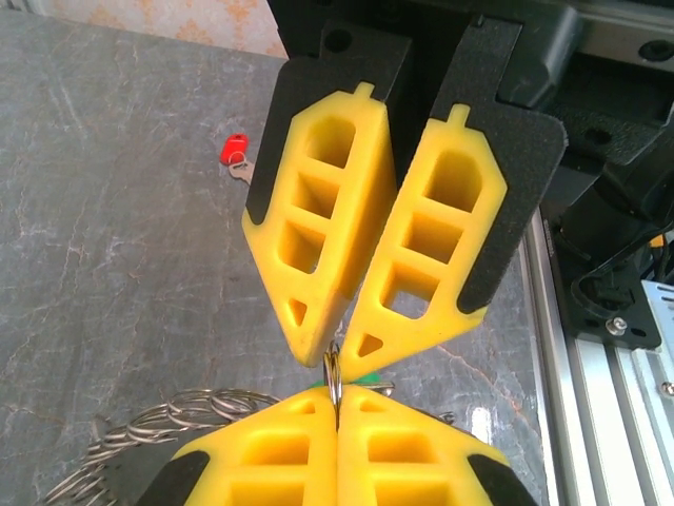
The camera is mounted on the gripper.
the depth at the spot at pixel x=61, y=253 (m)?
0.321 meters
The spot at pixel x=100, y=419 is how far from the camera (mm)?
246 millimeters
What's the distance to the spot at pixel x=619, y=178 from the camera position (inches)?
11.2 inches
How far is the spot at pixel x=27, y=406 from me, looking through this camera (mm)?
249 millimeters
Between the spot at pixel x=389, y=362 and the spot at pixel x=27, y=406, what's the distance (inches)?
10.3 inches
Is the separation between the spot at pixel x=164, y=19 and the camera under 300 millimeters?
nope
